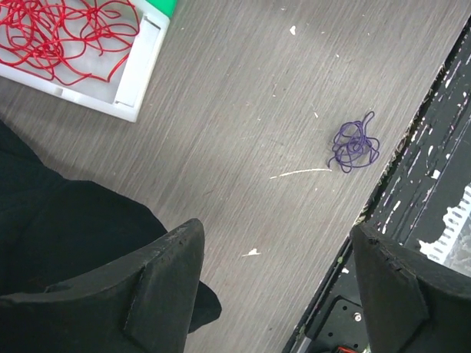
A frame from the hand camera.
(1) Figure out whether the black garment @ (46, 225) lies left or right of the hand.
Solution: Left
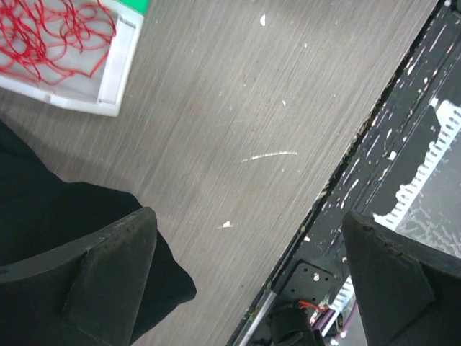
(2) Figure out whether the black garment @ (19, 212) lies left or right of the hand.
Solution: Left
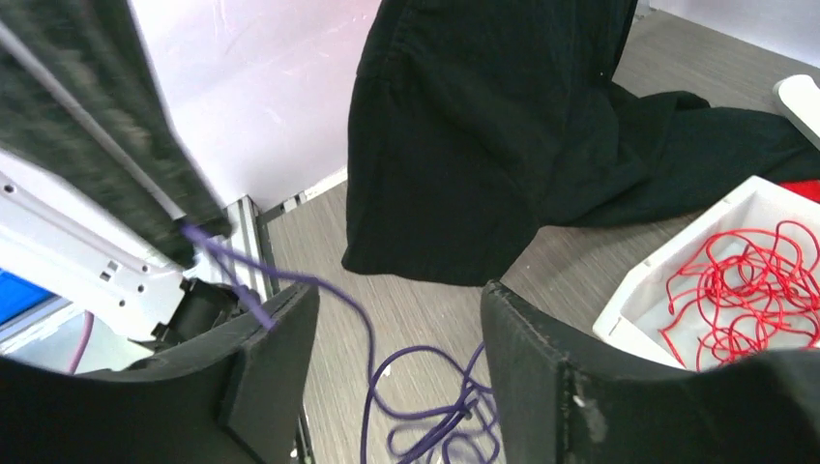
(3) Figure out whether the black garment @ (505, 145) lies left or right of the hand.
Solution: Right
